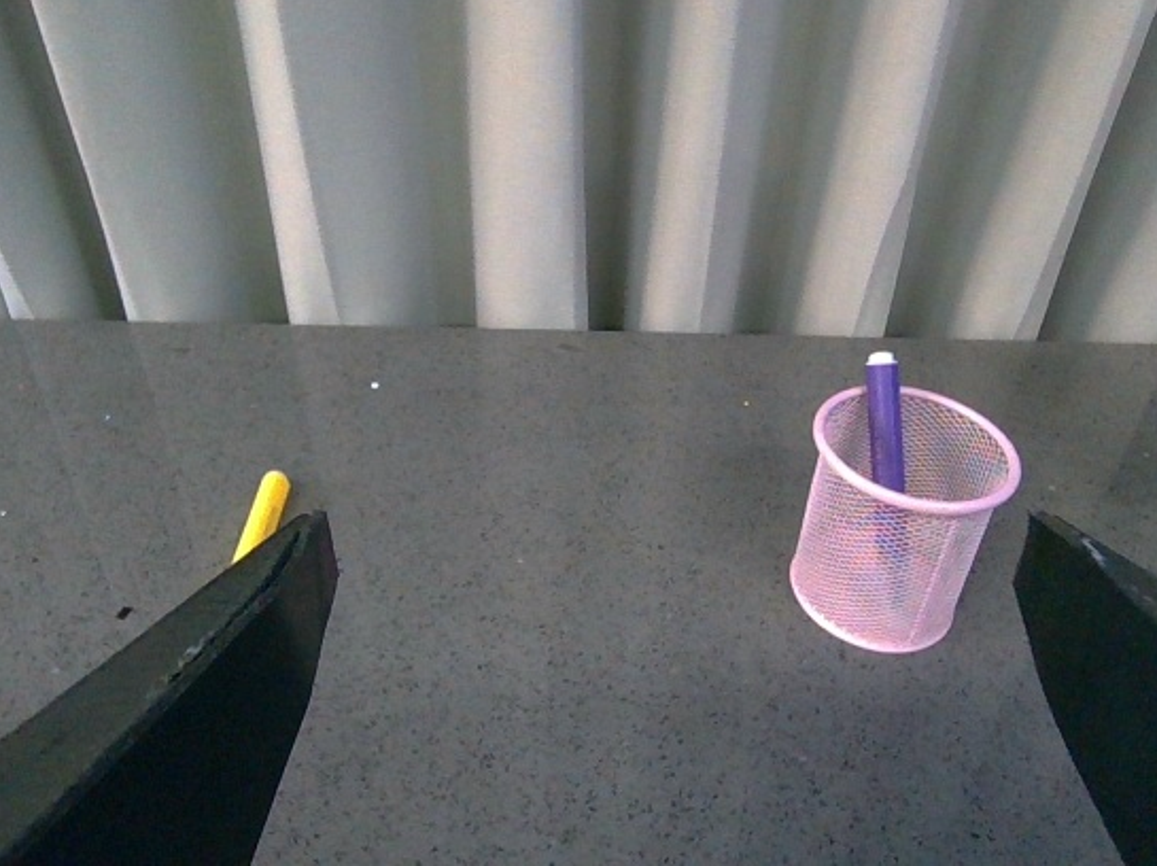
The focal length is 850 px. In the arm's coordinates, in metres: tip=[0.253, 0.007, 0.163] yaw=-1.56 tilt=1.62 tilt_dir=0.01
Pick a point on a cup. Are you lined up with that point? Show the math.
Cup: pixel (911, 529)
Spot straight below the gripper: below the image
Offset right in the image ≈ 0.131 m
Offset up in the image ≈ 0.206 m
Image right, in the arm's axes = (cos(yaw), sin(yaw)) = (cos(-1.56), sin(-1.56)) = (0.011, -1.000)
Image up, in the arm's axes = (-sin(yaw), cos(yaw)) = (1.000, 0.011)
Move = offset right · image right + offset up · image up = 0.131 · (0.011, -1.000) + 0.206 · (1.000, 0.011) = (0.207, -0.129) m
New position = tip + move = (0.253, 0.007) + (0.207, -0.129) = (0.460, -0.122) m
Length of the move = √(0.207² + (-0.129)²) = 0.244 m
Lined up (within 0.02 m)? 0.244 ≥ 0.02, so no
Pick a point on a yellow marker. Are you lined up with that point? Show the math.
Yellow marker: pixel (260, 512)
Spot straight below the gripper: below the image
Offset right in the image ≈ -0.179 m
Offset up in the image ≈ 0.288 m
Image right, in the arm's axes = (cos(yaw), sin(yaw)) = (cos(-1.56), sin(-1.56)) = (0.011, -1.000)
Image up, in the arm's axes = (-sin(yaw), cos(yaw)) = (1.000, 0.011)
Move = offset right · image right + offset up · image up = -0.179 · (0.011, -1.000) + 0.288 · (1.000, 0.011) = (0.286, 0.182) m
New position = tip + move = (0.253, 0.007) + (0.286, 0.182) = (0.539, 0.189) m
Length of the move = √(0.286² + 0.182²) = 0.339 m
Lined up (within 0.02 m)? 0.339 ≥ 0.02, so no
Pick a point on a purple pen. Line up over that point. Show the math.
Purple pen: pixel (882, 421)
Spot straight below the gripper: below the image
Offset right in the image ≈ 0.135 m
Offset up in the image ≈ 0.266 m
Image right, in the arm's axes = (cos(yaw), sin(yaw)) = (cos(-1.56), sin(-1.56)) = (0.011, -1.000)
Image up, in the arm's axes = (-sin(yaw), cos(yaw)) = (1.000, 0.011)
Move = offset right · image right + offset up · image up = 0.135 · (0.011, -1.000) + 0.266 · (1.000, 0.011) = (0.267, -0.132) m
New position = tip + move = (0.253, 0.007) + (0.267, -0.132) = (0.520, -0.125) m
Length of the move = √(0.267² + (-0.132)²) = 0.298 m
Lined up already (within 0.02 m)? 0.298 ≥ 0.02, so no
